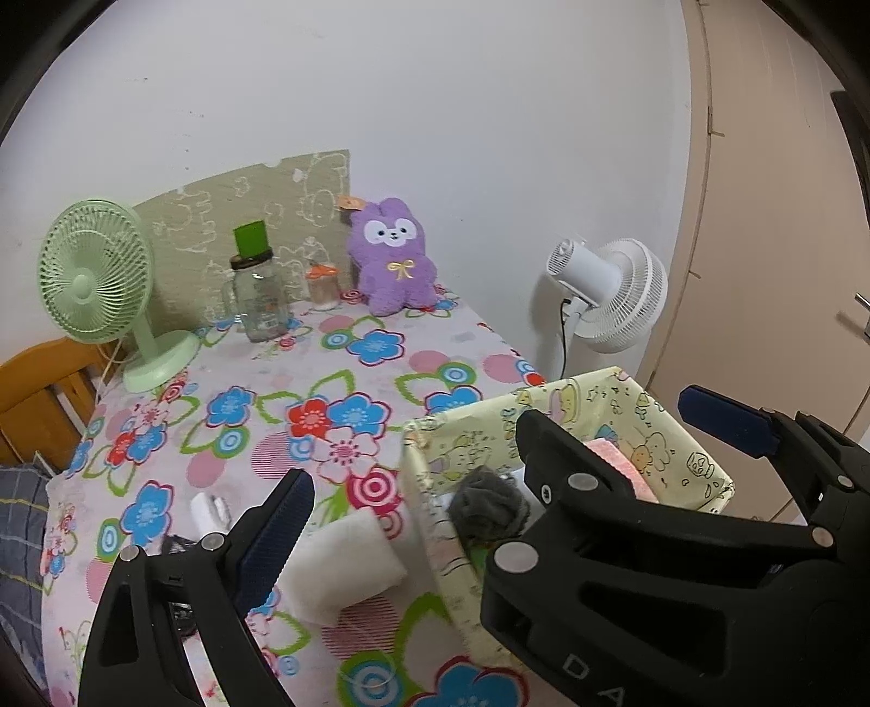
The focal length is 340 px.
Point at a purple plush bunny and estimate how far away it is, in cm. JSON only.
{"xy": [395, 255], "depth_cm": 51.5}
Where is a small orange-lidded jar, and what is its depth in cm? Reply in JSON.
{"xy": [324, 285], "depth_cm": 53.4}
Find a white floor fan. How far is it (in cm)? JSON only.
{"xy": [615, 293], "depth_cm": 64.4}
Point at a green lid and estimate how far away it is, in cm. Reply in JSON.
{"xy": [252, 240], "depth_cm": 40.1}
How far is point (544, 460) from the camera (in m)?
0.087
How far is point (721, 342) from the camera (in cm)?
78.7
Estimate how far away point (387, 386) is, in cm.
39.6
